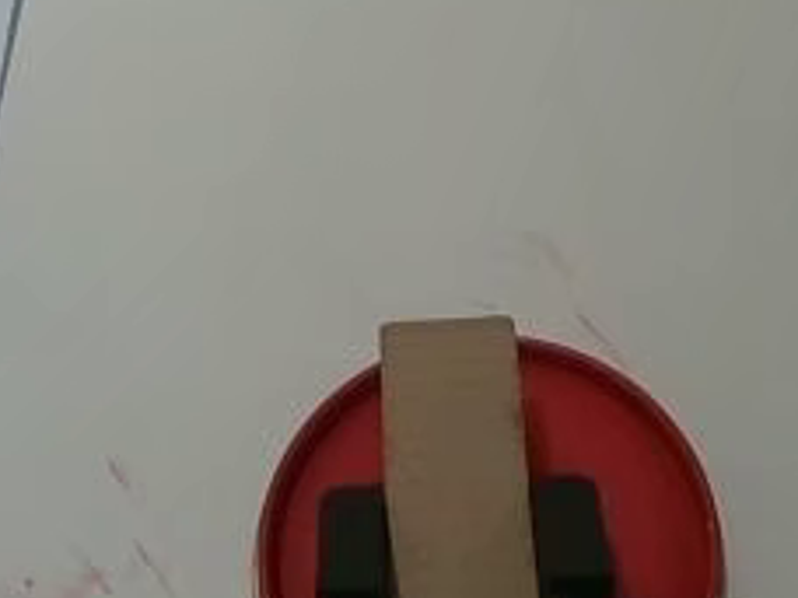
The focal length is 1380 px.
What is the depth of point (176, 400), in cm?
22.8
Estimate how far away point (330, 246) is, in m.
0.240
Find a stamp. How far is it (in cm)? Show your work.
Position in the image: (456, 463)
Endpoints: (388, 522), (528, 513)
Apparent size = √((528 - 388)² + (522 - 513)²) = 140 px
True size ≈ 1.7 cm
Depth = focal length · true size / apparent size = 1380 · 1.7 / 140 = 16.8 cm
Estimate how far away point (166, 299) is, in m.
0.238
